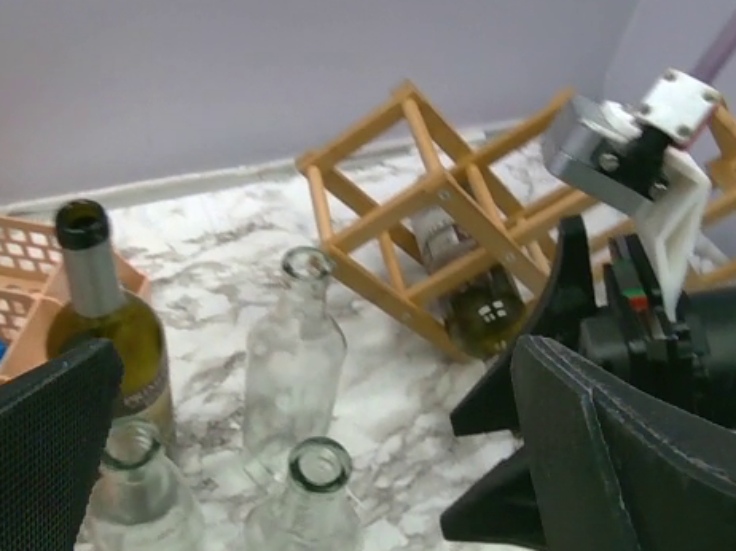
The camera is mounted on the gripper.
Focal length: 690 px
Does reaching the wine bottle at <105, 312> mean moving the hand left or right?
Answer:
left
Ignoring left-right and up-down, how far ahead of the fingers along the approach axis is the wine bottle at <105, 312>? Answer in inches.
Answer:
6.1
